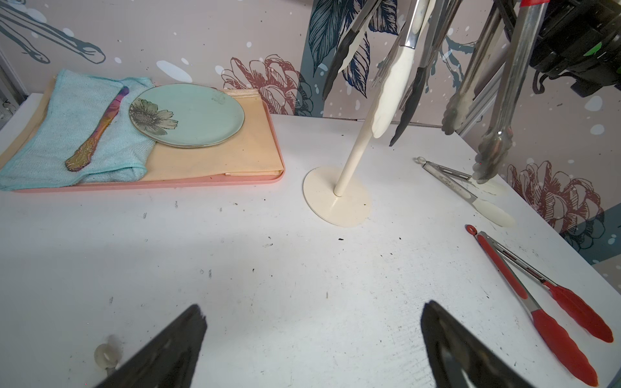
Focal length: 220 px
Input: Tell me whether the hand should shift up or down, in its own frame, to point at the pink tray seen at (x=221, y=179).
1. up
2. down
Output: 2
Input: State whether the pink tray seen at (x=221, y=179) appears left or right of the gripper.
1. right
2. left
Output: 2
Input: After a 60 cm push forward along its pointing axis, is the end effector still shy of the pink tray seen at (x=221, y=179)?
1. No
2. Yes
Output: 1
